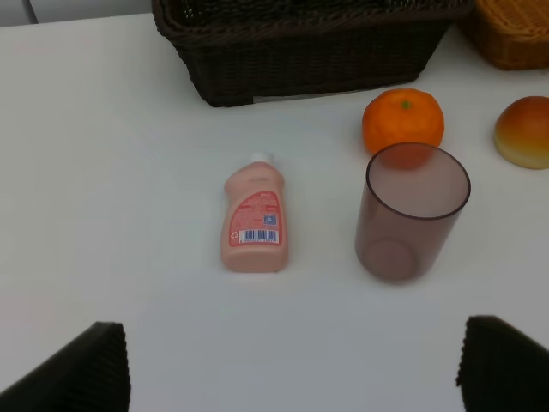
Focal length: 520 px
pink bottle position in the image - 255,225
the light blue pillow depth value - Light blue pillow not visible
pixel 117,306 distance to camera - 397mm
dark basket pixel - 317,72
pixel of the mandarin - 403,120
